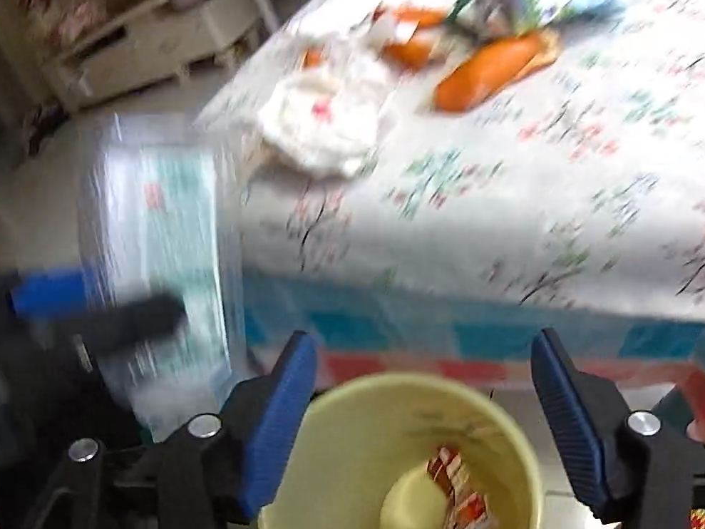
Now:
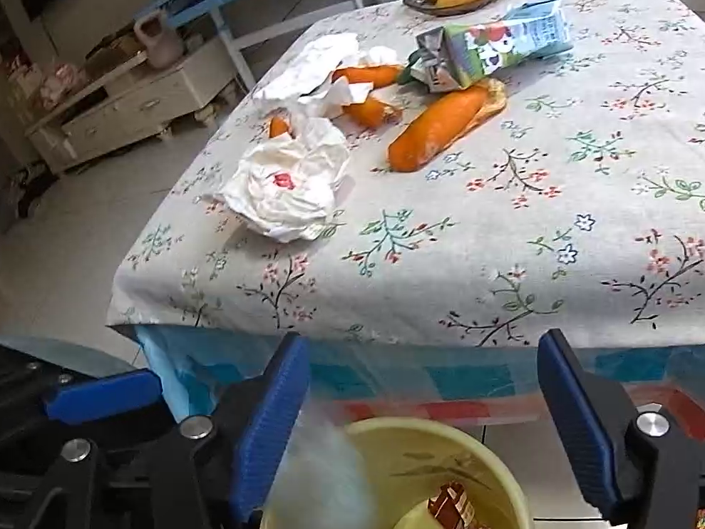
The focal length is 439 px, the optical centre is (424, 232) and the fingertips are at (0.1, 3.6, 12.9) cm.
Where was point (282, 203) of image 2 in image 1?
[320, 135]
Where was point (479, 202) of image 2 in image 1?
[531, 152]
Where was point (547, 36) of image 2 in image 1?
out of view
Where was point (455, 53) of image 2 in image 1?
out of view
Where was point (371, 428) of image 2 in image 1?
[386, 384]
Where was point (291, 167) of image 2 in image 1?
[330, 100]
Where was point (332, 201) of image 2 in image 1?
[374, 137]
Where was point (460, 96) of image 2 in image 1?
[510, 45]
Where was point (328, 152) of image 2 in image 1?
[369, 87]
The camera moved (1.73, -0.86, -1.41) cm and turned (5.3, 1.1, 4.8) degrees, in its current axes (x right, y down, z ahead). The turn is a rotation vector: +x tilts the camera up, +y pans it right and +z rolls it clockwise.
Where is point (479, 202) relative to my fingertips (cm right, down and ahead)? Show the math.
In image 1: (531, 152)
Lens distortion: too large to triangulate
Estimated depth ≈ 22.5 cm
Right of the camera = (x − centre x) × depth / focal length = (479 − 424) × 22.5 / 439 = 2.8 cm
Down from the camera = (y − centre y) × depth / focal length = (202 − 232) × 22.5 / 439 = -1.5 cm
Offset = (right, down, depth) − fingertips = (2.8, -1.5, 22.5) − (0.1, 3.6, 12.9) = (2.7, -5.1, 9.6) cm
If I closed now, would that point be between the fingertips? no
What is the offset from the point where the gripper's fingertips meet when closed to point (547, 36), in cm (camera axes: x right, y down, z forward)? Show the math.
In image 1: out of view, so can't triangulate
Estimated depth ≈ 28.9 cm
Right of the camera ≈ 8.9 cm
Down from the camera ≈ -14.3 cm
Offset = (right, down, depth) − fingertips = (8.9, -14.3, 28.9) − (0.1, 3.6, 12.9) = (8.8, -17.9, 16.0) cm
If I closed now, would that point be between the fingertips? no
